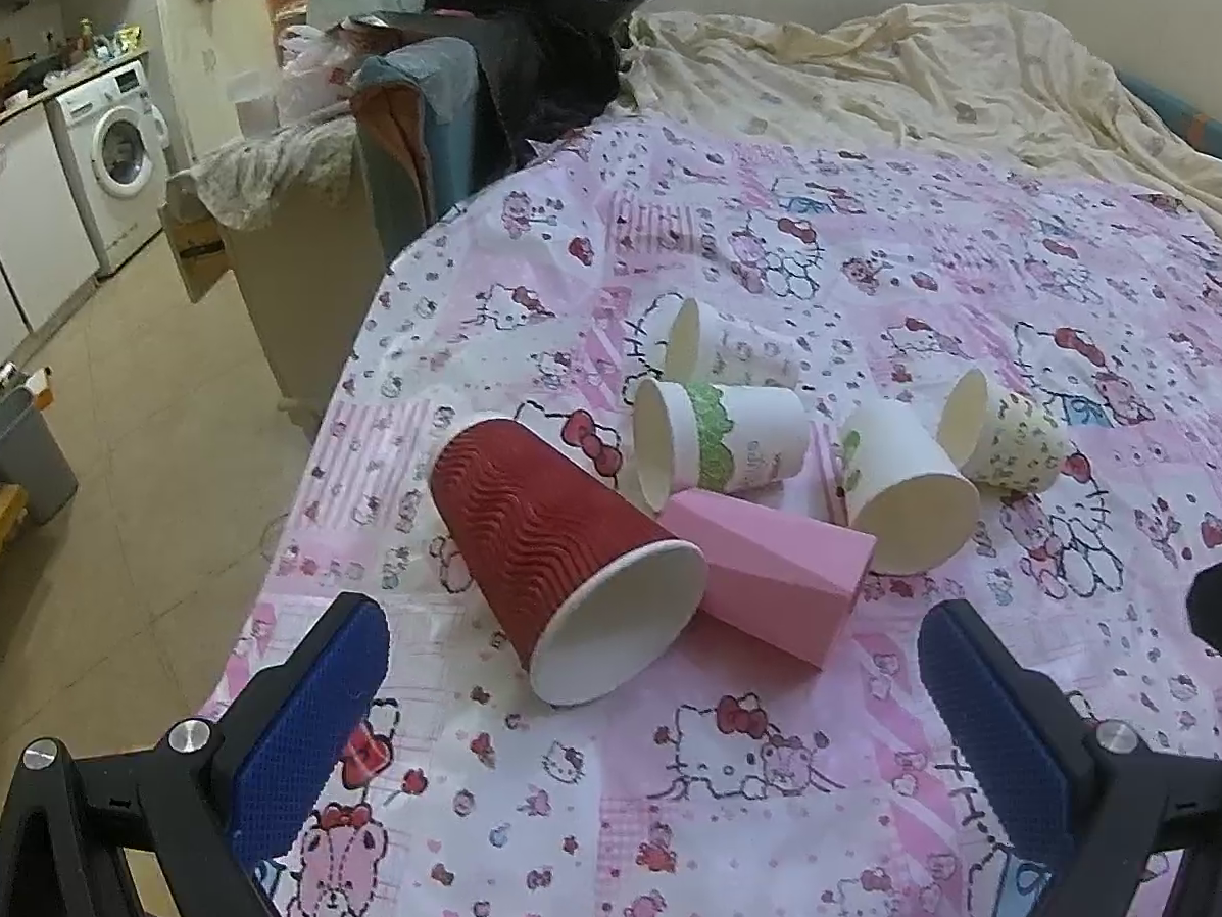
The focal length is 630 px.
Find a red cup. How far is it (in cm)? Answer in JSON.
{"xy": [582, 579], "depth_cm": 21.3}
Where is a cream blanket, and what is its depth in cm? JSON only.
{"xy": [956, 77], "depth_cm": 118.4}
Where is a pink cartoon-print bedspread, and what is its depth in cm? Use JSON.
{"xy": [751, 861], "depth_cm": 19.8}
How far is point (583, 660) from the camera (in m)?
0.25
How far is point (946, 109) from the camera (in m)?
1.13
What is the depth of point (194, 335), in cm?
140.7
